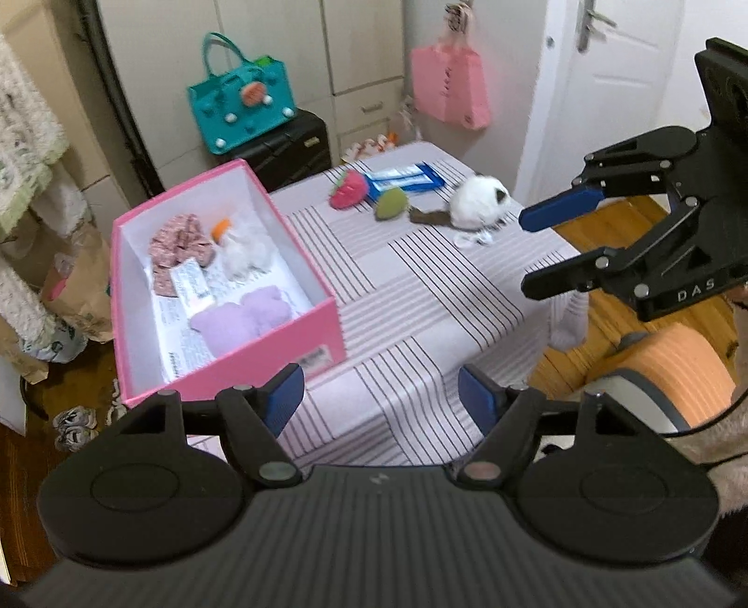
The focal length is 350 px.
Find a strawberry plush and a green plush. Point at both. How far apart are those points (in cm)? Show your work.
Strawberry plush: pixel (348, 190), depth ≈ 49.9 cm
Green plush: pixel (391, 205), depth ≈ 48.5 cm
Difference in the image plane ≈ 6.8 cm
Depth difference = 49.9 − 48.5 = 1.4 cm
Distance = √(difference in the image plane² + depth difference²) = √(6.8² + 1.4²) = 6.9 cm
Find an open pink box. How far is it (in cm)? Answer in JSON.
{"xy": [262, 346], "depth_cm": 26.3}
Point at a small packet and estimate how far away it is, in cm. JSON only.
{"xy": [192, 285], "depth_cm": 39.9}
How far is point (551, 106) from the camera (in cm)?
87.8
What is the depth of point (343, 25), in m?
0.984
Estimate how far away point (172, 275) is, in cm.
40.5
